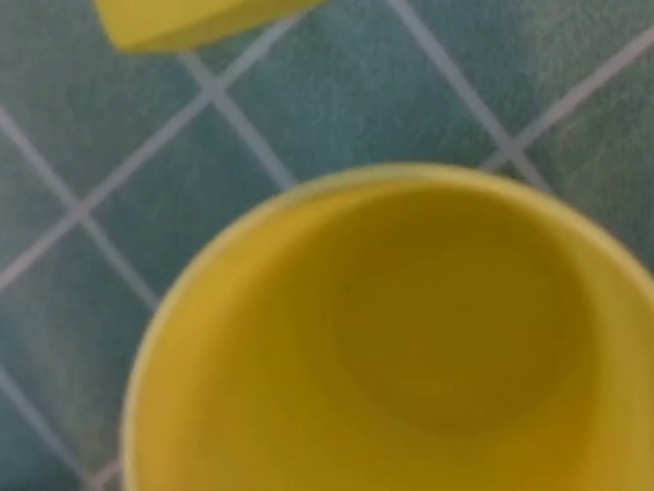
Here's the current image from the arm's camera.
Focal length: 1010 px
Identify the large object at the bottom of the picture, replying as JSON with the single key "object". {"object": "yellow cup"}
Depth reading at the yellow cup at [384, 402] in m? 0.212
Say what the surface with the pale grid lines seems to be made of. Probably ceramic tile, or a tile-patterned covering
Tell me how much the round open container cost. I can't tell its price from the photo.
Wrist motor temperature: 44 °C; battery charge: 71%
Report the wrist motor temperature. The wrist motor temperature is 44 °C.
